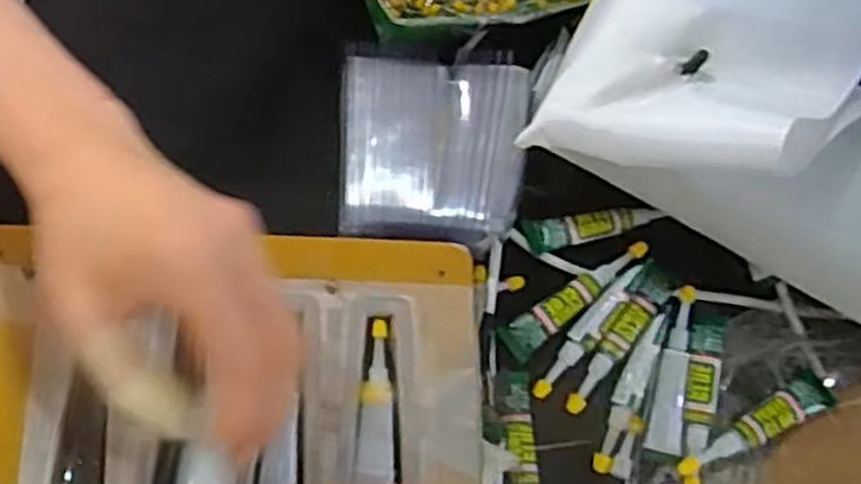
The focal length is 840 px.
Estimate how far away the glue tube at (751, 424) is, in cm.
40.1
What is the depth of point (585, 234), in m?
0.42
